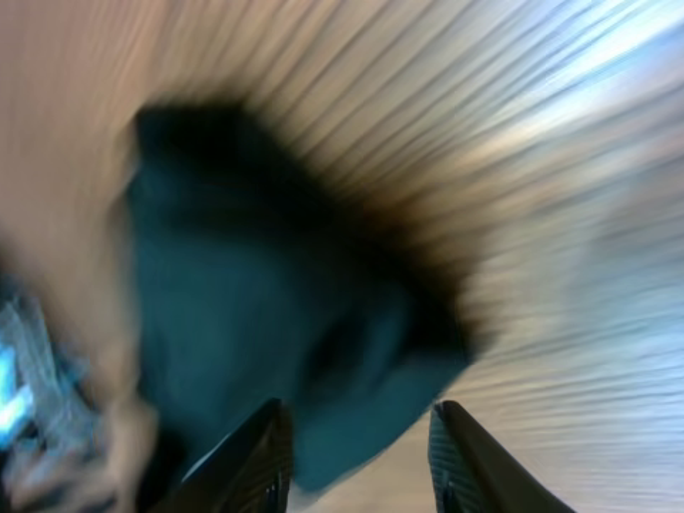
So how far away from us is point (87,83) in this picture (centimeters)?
Somewhere near 28.9 centimeters.
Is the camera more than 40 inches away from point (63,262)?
Nope.
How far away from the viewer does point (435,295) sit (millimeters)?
Roughly 184 millimeters.
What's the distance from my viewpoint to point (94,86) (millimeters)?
Around 286 millimeters.
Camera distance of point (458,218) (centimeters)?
Estimated at 16.0 centimeters.
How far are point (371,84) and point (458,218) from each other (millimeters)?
Around 55 millimeters, point to point.
